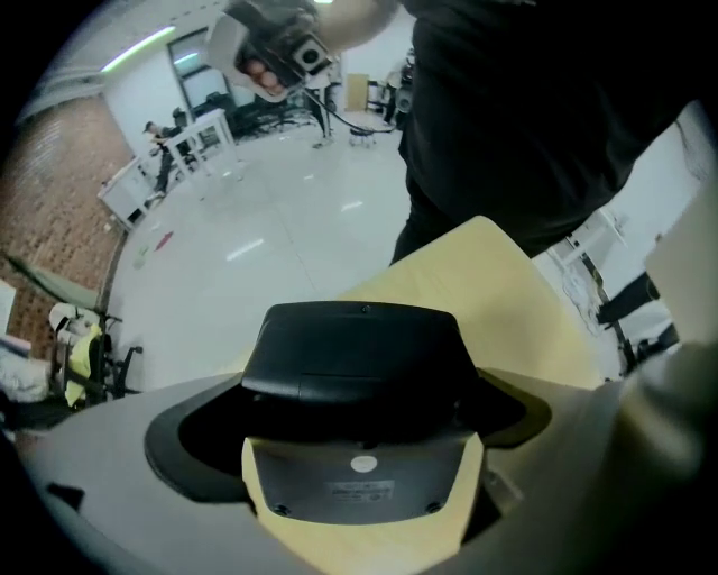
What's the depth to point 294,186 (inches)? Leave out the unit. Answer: 60
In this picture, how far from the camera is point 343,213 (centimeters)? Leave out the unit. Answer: 142
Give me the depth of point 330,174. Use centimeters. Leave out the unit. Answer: 161
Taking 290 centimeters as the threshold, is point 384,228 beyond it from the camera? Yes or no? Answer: No.
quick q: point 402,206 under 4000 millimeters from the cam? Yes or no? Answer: Yes.
